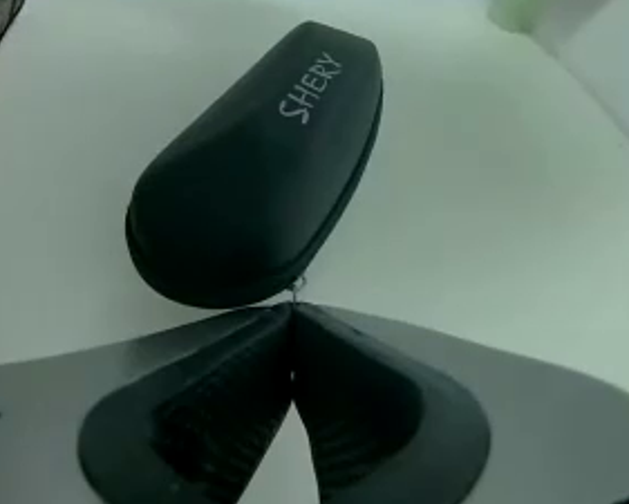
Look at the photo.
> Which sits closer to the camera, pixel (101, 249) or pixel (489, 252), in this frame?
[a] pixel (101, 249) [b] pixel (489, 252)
a
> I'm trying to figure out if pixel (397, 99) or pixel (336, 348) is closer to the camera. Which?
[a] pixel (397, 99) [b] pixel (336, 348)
b
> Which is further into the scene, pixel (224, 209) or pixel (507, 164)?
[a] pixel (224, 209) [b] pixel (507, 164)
b
